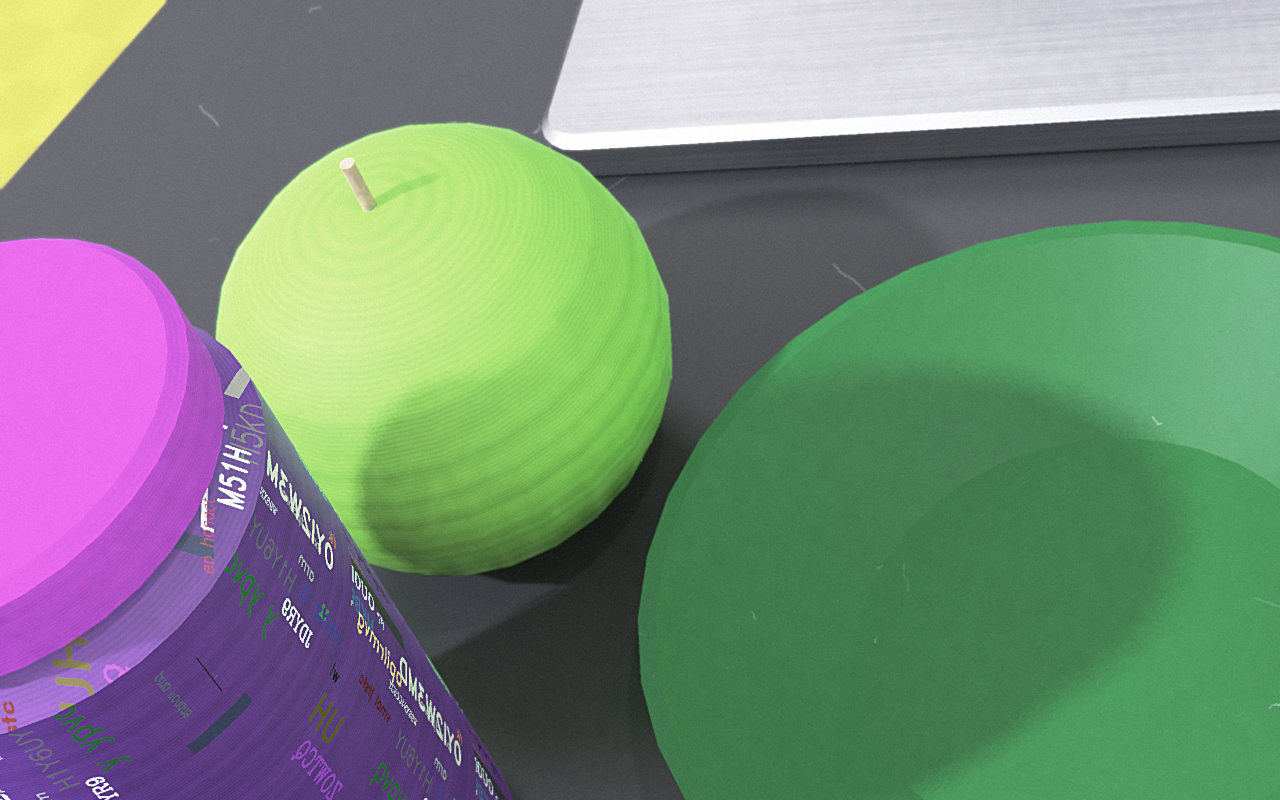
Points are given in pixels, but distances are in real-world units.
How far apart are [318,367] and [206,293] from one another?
4.97 inches

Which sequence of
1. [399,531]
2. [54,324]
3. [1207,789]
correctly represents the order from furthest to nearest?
[399,531] → [1207,789] → [54,324]

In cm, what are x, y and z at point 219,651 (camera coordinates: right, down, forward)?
(-5.3, 3.2, 30.1)

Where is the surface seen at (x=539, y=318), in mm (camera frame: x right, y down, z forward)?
(-16, -13, 383)

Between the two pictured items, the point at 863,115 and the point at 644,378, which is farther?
the point at 863,115

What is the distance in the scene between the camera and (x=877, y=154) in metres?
0.466

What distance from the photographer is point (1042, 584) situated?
0.392m

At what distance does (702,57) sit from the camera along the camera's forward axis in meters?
0.487

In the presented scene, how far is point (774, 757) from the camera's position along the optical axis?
37.3 cm

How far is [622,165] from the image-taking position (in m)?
0.484

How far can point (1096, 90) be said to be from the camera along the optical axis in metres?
0.449

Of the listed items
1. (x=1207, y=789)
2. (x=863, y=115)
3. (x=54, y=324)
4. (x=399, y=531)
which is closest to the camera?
(x=54, y=324)

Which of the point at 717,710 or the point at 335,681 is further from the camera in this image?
the point at 717,710

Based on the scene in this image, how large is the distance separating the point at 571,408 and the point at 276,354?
0.049m

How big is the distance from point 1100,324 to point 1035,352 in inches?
0.48

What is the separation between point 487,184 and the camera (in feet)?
1.287

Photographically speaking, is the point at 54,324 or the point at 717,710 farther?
the point at 717,710

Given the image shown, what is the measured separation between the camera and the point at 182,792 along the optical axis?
1.015 feet

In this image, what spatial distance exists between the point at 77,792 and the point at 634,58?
236 millimetres

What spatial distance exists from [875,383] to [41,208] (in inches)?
8.62

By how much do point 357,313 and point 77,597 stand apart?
107 mm

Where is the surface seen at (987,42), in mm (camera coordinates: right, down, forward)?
(68, -70, 466)

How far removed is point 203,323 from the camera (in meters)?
0.496
